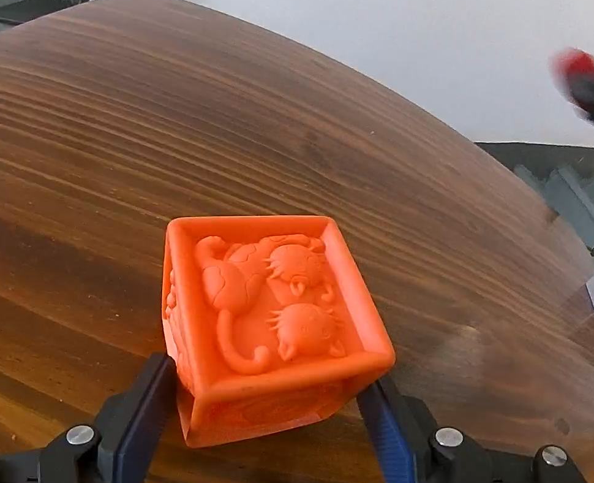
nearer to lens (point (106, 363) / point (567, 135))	point (106, 363)
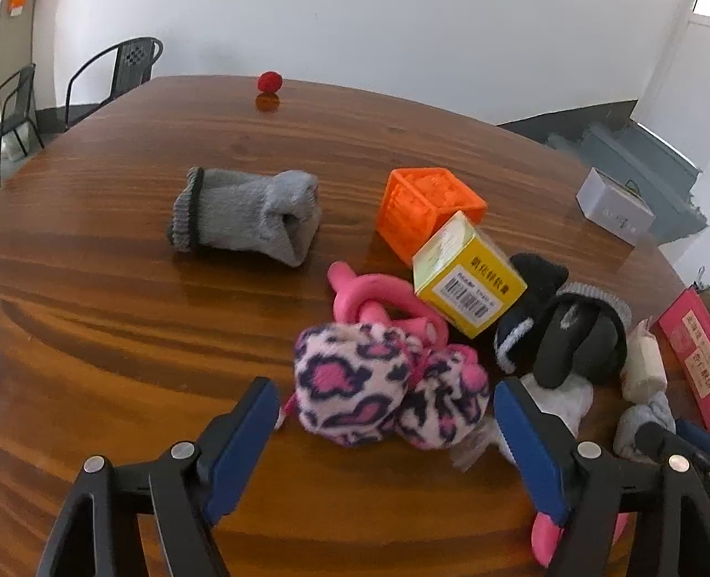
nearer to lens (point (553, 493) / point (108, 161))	point (553, 493)
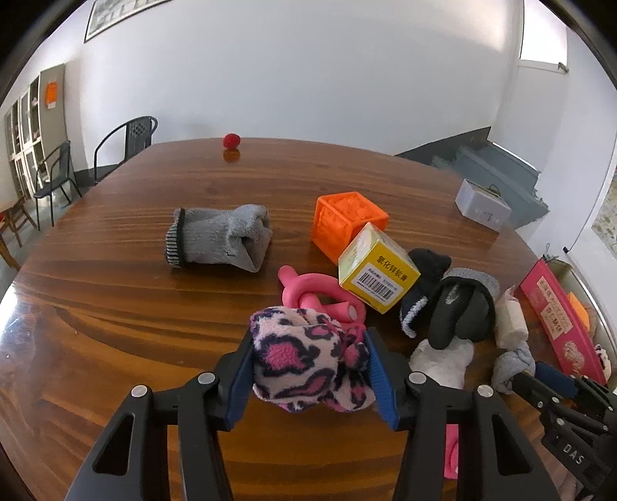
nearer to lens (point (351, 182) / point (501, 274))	point (501, 274)
